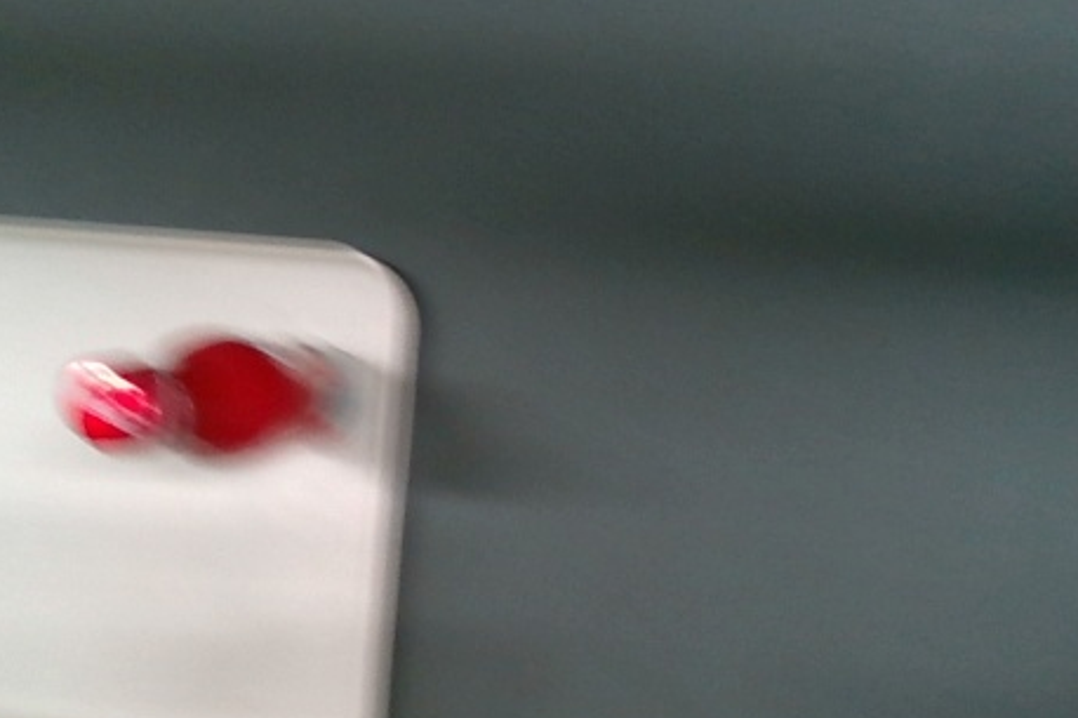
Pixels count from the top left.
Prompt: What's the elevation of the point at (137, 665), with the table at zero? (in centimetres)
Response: Approximately 0.0 centimeters

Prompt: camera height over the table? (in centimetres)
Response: Approximately 41.0 centimeters

